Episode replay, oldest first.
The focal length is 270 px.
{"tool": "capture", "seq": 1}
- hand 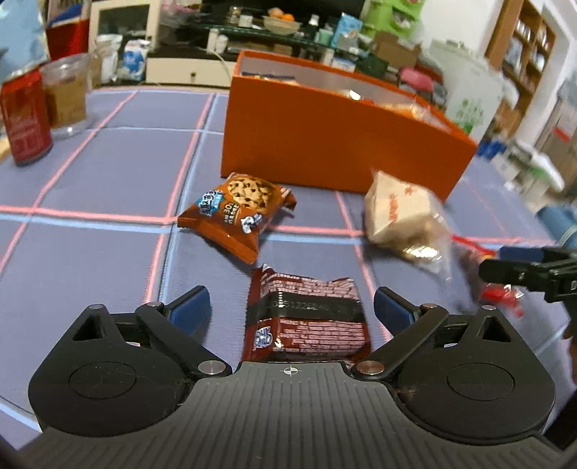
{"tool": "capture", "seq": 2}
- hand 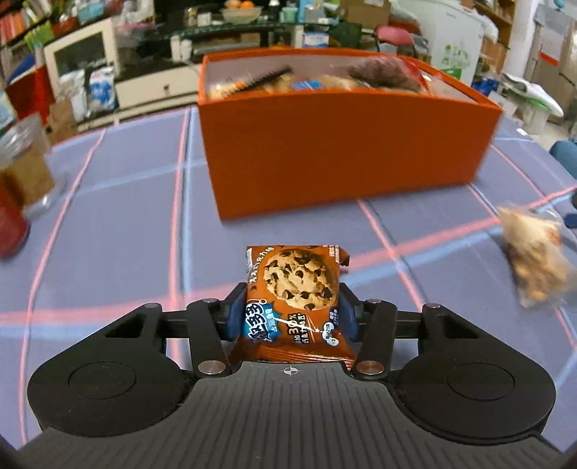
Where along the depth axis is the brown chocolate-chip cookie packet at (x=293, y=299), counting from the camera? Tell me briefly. The depth is 125 mm.
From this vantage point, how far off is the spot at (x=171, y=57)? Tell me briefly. I'd say 1156 mm.
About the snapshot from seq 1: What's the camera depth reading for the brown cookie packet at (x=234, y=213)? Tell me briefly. Its depth is about 182 mm.
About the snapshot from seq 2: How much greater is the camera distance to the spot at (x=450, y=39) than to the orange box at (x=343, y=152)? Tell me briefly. Something like 1113 mm.
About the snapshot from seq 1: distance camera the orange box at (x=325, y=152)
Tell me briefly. 248 mm, roughly.
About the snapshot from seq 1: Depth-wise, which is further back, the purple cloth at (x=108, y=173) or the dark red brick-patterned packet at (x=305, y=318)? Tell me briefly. The purple cloth.
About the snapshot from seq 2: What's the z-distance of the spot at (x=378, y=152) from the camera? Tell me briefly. The depth is 202 mm.
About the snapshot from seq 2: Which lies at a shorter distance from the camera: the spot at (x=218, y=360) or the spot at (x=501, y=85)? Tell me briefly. The spot at (x=218, y=360) is in front.
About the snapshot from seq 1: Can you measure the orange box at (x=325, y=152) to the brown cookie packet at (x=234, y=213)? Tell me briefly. Around 114 mm, point to point.
